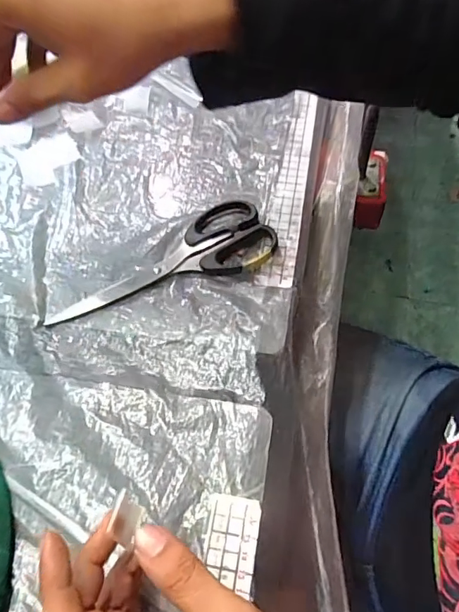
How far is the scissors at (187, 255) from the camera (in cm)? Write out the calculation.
Edge pixels: (46, 319), (273, 255)
Real size parallel to the image plane: about 20.4 cm
Size in the image = sqrt((273 - 46)^2 + (319 - 255)^2) = 236 px
Focal length: about 470 px
Depth = focal length * real size / size in the image = 470 * 20.4 / 236 = 40.6 cm
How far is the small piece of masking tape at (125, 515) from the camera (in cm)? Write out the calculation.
Edge pixels: (123, 488), (128, 550)
Real size parallel to the image plane: about 3.4 cm
Size in the image = sqrt((128 - 123)^2 + (550 - 488)^2) = 62 px
Depth = focal length * real size / size in the image = 470 * 3.4 / 62 = 25.8 cm
